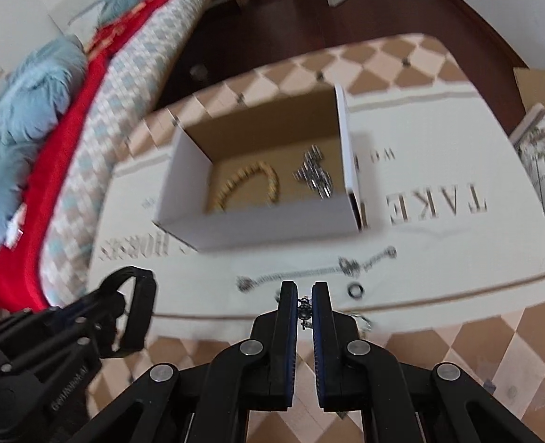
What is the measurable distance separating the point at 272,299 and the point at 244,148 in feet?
0.576

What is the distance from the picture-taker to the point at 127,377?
27.9cm

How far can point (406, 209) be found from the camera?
9.52 inches

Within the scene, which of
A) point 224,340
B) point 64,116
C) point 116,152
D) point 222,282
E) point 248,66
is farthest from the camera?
point 248,66

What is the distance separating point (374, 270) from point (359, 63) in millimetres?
284

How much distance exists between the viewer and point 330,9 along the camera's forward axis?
1.251 meters

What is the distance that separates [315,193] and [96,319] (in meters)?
0.221

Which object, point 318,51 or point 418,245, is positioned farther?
point 318,51

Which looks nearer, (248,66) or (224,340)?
(224,340)

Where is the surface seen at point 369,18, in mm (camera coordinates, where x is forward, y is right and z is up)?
(1103, 442, 992)

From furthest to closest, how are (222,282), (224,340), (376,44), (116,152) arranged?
(116,152) > (376,44) > (222,282) > (224,340)

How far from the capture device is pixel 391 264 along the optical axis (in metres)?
0.228

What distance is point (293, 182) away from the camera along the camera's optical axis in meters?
0.299

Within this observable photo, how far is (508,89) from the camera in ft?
2.266

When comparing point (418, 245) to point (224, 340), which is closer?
point (418, 245)

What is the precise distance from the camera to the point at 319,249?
10.18 inches

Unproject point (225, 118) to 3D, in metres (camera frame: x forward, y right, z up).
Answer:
(0.292, -0.051, 0.108)

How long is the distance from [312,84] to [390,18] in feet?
3.822

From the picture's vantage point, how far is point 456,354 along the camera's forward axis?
17.6 centimetres

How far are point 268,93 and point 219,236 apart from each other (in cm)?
22.2

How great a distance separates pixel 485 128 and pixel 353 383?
30.6 centimetres

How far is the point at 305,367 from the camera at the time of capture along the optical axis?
0.220m

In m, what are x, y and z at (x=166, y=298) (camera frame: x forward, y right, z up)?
(0.301, -0.118, -0.084)
